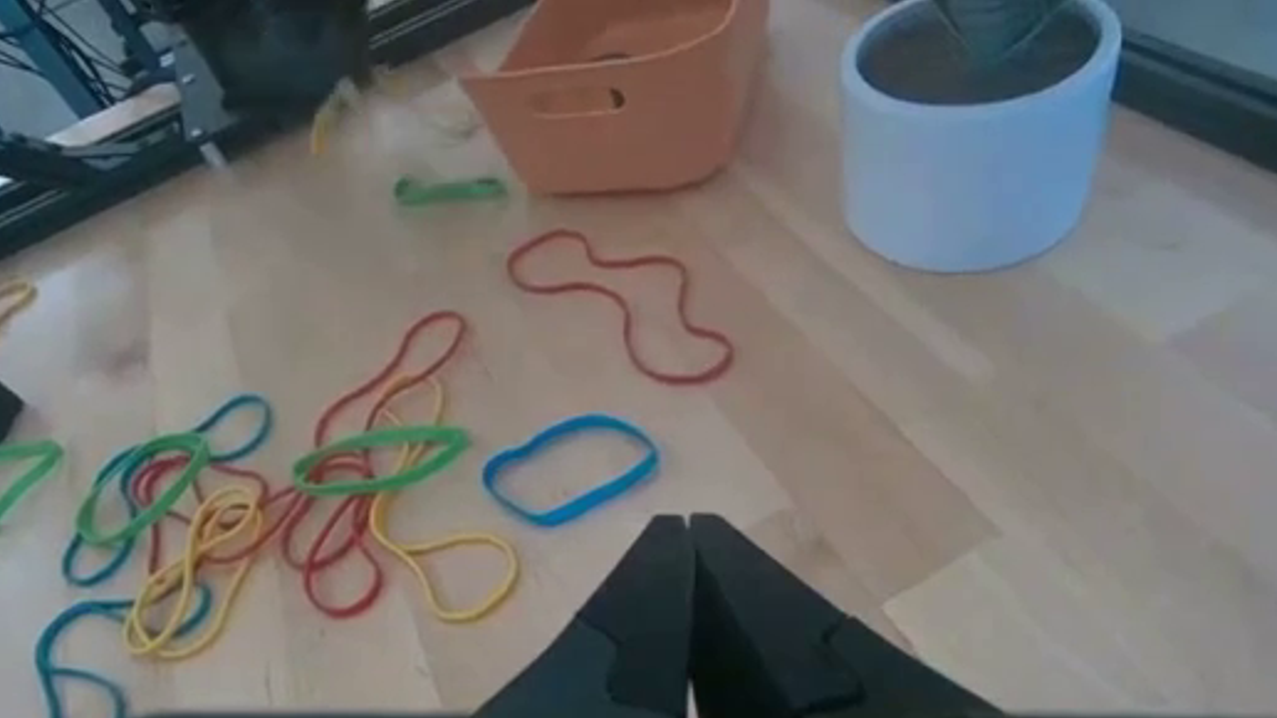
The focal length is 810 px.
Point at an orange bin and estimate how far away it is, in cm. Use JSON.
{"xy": [614, 95], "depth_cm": 37.1}
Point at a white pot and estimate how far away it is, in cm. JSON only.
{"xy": [966, 177], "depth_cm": 29.9}
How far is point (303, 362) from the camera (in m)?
0.41
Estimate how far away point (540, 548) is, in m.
0.30
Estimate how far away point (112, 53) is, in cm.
178.8
